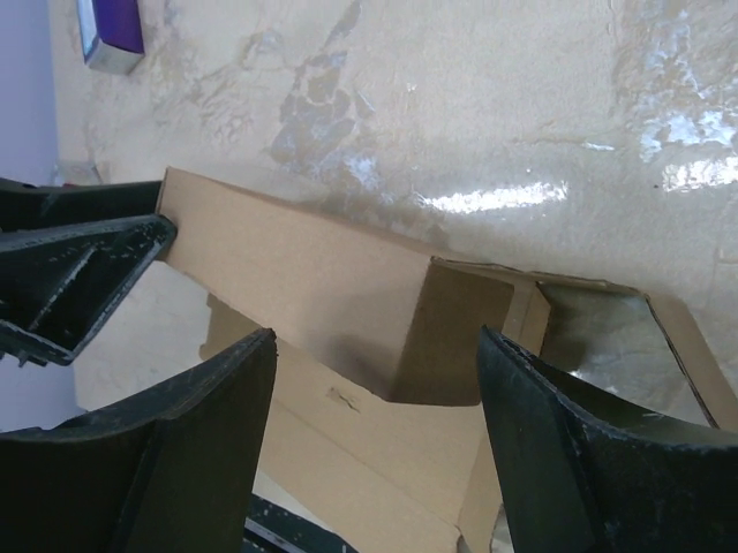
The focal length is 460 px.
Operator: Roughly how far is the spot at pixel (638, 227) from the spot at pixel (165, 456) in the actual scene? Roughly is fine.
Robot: 18 cm
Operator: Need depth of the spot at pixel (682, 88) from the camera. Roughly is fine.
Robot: 17 cm
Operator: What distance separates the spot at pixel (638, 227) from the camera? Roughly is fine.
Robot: 18 cm
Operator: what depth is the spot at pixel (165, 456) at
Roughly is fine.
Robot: 7 cm
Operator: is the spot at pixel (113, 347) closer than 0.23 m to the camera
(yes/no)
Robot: no
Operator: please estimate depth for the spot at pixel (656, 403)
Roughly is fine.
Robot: 18 cm
